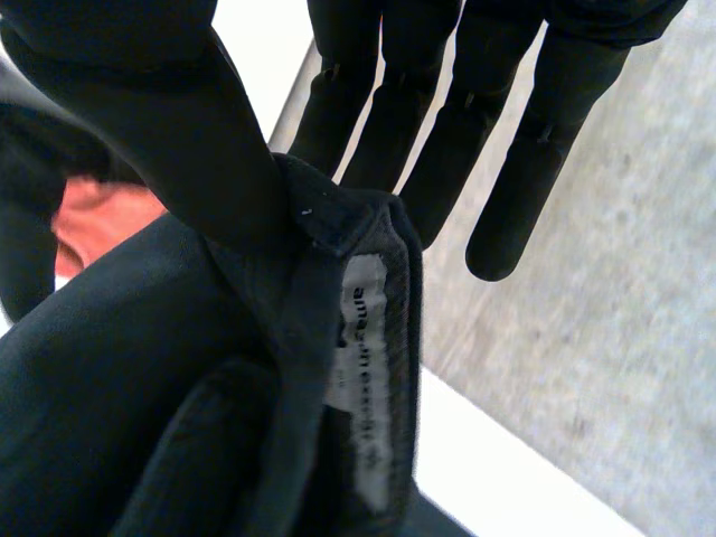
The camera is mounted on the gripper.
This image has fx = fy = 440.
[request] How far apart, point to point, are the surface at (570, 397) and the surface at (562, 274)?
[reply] 17.7 cm
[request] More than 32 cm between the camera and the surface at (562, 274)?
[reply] yes
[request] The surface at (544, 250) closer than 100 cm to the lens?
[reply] yes
